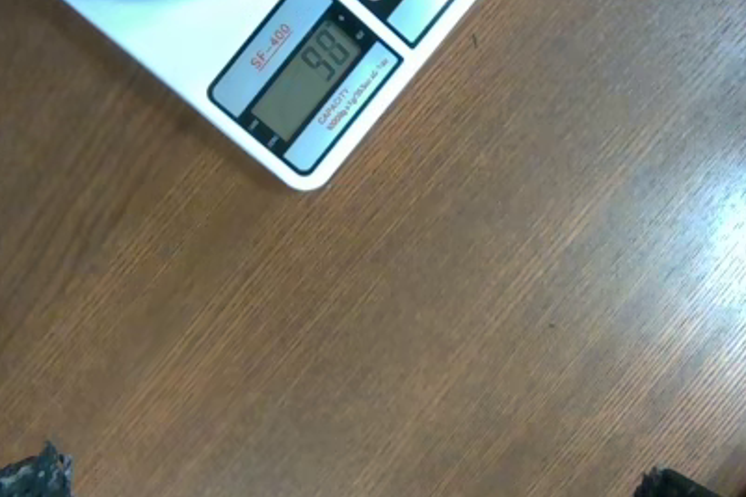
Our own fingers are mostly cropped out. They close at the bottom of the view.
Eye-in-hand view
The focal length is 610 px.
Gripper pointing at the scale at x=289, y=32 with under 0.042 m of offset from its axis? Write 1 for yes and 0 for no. 0
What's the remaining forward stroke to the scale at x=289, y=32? 0.205 m
